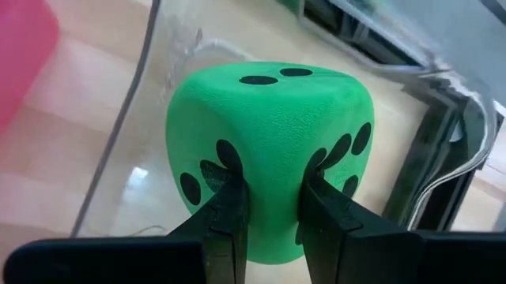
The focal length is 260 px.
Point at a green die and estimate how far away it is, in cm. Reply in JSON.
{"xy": [269, 119], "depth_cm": 8.4}
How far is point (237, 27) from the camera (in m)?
0.191
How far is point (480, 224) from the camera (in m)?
0.314
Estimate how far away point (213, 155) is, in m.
0.100
